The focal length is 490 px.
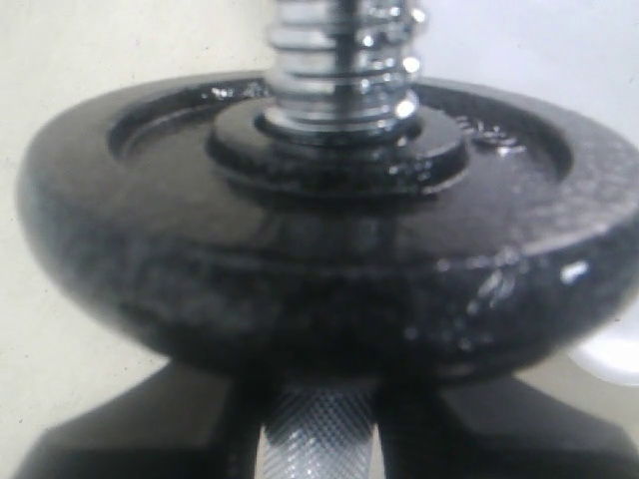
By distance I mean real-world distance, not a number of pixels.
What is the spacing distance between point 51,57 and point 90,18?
0.097 feet

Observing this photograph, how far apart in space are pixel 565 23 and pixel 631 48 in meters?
0.030

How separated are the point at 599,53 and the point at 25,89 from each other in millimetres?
287

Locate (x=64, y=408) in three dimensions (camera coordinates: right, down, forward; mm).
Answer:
(-122, 92, 239)

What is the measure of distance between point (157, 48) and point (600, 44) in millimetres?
214

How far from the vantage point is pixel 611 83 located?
0.718 ft

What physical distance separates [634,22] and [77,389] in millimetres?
308

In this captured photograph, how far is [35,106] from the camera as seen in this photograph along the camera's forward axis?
0.869 ft

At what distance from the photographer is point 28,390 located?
243 millimetres

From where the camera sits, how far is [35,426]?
240 millimetres

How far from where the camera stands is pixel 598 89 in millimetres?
219

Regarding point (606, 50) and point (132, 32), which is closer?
point (606, 50)

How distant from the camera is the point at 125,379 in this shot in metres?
0.236

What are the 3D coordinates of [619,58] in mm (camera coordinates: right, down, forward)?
(134, -70, 220)

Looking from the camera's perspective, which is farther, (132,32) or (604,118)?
(132,32)

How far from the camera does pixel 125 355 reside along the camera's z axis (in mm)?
237

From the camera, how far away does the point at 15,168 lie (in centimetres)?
26.2

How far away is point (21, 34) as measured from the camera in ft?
0.895

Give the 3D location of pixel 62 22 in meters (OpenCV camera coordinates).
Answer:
(-0.138, -0.106, 0.269)
